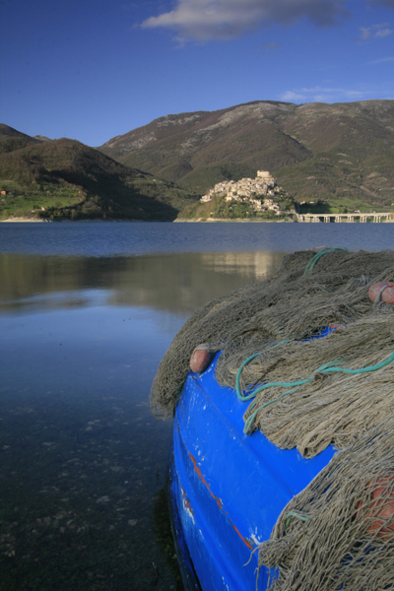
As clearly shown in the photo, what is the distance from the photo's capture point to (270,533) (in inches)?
70.5

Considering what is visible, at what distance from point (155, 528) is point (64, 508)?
75cm

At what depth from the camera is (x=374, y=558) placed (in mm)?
1327

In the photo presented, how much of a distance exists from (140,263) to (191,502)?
57.9ft

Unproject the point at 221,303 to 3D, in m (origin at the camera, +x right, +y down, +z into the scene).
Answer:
(0.23, 0.08, 4.21)

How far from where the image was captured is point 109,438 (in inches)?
177

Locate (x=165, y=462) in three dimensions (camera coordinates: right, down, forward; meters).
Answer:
(-0.30, 1.61, 4.20)

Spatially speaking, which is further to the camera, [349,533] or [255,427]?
[255,427]

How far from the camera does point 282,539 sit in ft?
5.16

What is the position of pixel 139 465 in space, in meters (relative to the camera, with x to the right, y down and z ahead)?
(-0.55, 1.61, 4.13)

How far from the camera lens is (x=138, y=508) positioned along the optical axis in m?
3.58

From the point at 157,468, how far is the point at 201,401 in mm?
1576

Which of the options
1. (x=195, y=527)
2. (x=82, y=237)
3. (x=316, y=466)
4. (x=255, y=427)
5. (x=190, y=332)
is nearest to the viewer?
(x=316, y=466)

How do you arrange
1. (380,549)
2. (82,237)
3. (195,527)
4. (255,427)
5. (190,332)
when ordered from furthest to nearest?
(82,237)
(190,332)
(195,527)
(255,427)
(380,549)

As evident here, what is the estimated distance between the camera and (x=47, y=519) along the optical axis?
132 inches

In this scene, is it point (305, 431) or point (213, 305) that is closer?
point (305, 431)

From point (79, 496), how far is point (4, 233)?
58.7m

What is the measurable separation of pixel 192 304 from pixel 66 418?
217 inches

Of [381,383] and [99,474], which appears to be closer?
[381,383]

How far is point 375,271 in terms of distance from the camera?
3584mm

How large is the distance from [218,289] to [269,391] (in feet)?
32.1

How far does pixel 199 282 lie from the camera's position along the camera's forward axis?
13.5m

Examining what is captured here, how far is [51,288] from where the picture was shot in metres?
12.7
